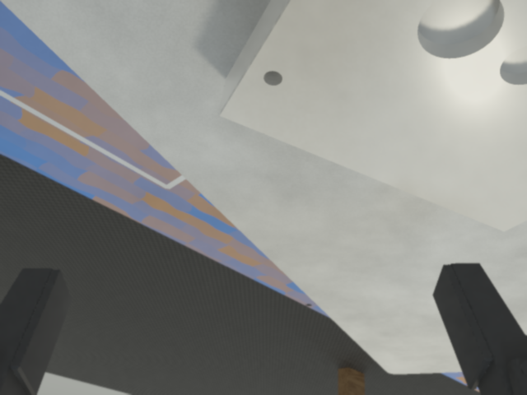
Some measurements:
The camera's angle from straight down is 56°.
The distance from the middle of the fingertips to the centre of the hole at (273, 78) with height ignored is 0.3 inches.
